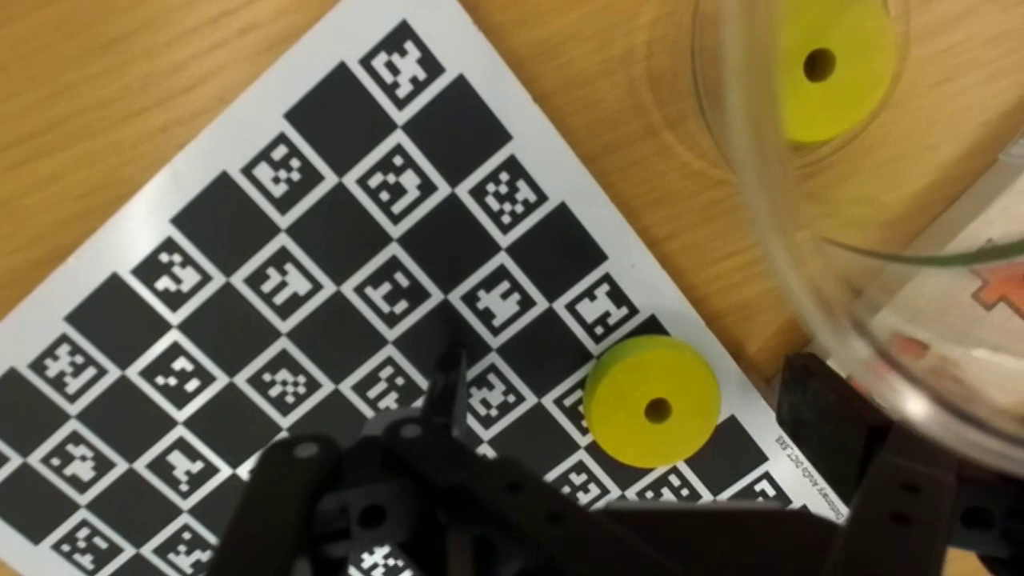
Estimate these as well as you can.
Would the holed yellow disc at <652, 398> go between two walls 15mm apart? Write 1 for yes and 0 for no. 0
What's the depth of the checkered marker board at <378, 221> in this frame in mm? Roughly is fine. Just the number. 150
